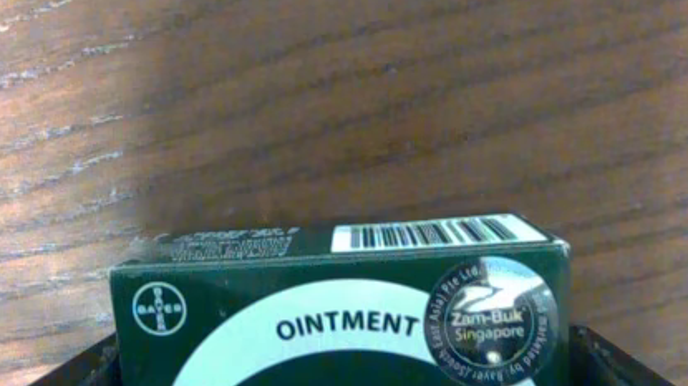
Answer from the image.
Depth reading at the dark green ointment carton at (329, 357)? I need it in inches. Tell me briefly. Its depth is about 2.8 in.
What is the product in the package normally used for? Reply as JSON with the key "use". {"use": "rubbing on the skin to soothe it"}
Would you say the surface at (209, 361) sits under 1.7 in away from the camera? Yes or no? No.
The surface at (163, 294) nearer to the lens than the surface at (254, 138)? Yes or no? Yes.
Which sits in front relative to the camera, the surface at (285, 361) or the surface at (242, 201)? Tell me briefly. It's the surface at (285, 361).
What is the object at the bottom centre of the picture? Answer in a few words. A dark green ointment box
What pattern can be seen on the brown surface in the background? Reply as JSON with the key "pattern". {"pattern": "wood grain"}
